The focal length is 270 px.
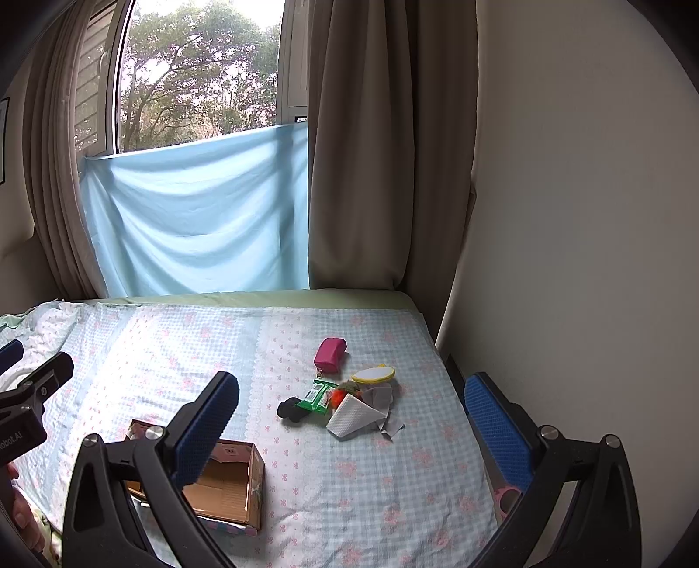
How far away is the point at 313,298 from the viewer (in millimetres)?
994

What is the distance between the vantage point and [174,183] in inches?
36.11

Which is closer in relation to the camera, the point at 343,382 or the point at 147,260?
the point at 343,382

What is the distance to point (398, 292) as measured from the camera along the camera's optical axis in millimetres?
1062

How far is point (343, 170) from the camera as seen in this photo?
2.631 ft

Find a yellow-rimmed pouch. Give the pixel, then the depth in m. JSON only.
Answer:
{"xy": [374, 374], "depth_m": 0.652}

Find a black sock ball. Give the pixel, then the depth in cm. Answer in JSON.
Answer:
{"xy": [290, 410], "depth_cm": 58.0}

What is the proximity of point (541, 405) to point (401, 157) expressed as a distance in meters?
0.829

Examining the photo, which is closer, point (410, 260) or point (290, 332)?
point (290, 332)

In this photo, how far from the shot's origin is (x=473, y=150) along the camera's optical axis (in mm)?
731

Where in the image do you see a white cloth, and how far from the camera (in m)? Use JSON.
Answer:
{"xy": [351, 418], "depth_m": 0.561}

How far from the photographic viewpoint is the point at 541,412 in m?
0.493

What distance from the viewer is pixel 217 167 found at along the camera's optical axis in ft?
3.032

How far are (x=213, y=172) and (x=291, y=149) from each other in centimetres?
34.7

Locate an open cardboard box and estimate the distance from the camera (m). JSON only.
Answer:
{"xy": [227, 485], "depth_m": 0.425}

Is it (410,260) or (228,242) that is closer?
(410,260)

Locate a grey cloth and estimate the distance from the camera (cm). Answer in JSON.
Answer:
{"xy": [381, 400], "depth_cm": 60.9}

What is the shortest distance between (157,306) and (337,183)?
0.852 m

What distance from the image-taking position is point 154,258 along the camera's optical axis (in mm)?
1088

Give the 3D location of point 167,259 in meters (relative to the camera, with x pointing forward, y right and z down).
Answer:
(1.106, -0.913, -0.196)

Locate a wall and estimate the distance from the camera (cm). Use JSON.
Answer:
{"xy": [568, 218], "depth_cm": 42.1}

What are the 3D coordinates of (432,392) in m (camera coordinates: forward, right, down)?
(0.657, 0.217, 0.249)

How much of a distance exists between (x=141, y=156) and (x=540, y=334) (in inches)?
63.79
